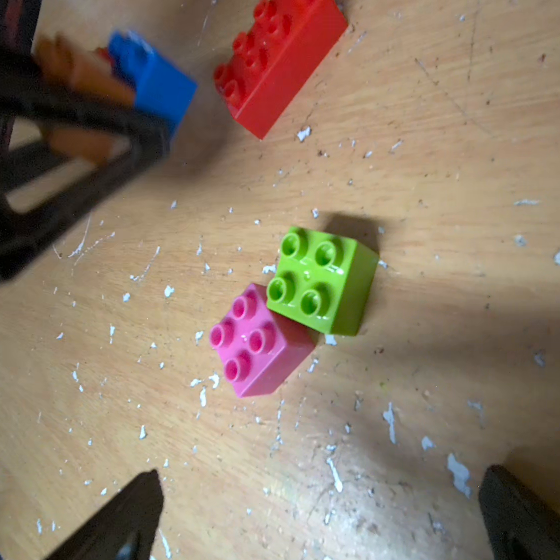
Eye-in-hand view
In end-effector coordinates, the vertical delta from the gripper's pointing axis to the long red lego brick at (295, 32) is 11.8 cm up.
The green brick at (318, 289) is at a depth of 11.6 cm.
The side offset from the fingertips to the pink brick at (261, 343) works out to 2.0 cm to the left.
Lining up the fingers on the green brick at (318, 289) means moving them 0.2 cm to the right and 3.8 cm up.
The approach depth from the fingertips to the long red lego brick at (295, 32) is about 11.5 cm.
